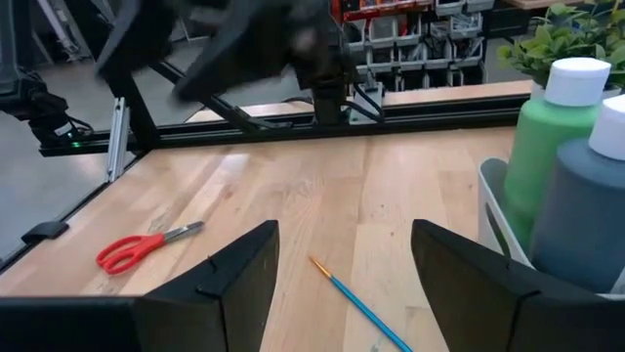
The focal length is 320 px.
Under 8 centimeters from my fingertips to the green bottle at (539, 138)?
No
